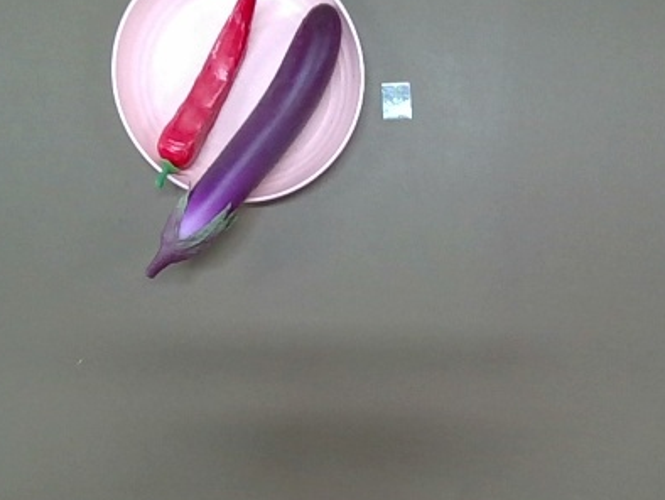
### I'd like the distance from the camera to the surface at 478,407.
The camera is 56.5 cm from the surface at 478,407.

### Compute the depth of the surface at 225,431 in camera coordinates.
Depth: 57.4 cm.

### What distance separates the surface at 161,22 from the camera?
The camera is 54.6 cm from the surface at 161,22.

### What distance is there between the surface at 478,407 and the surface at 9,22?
Straight line: 50.6 cm.

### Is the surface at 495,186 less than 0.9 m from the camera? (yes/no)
yes

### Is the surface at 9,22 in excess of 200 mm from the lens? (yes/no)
yes

